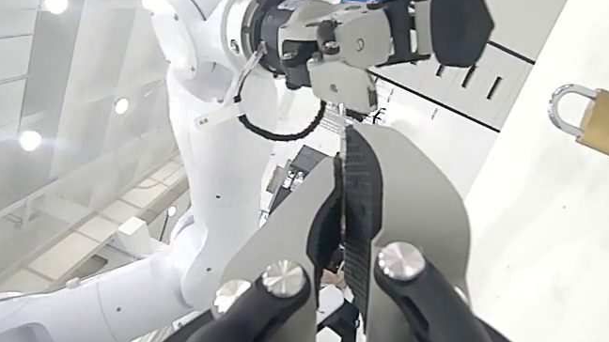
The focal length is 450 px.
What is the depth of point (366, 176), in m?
0.105
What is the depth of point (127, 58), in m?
4.794
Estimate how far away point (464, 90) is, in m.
2.073
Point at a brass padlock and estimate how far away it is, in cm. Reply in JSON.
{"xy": [608, 116], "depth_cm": 33.8}
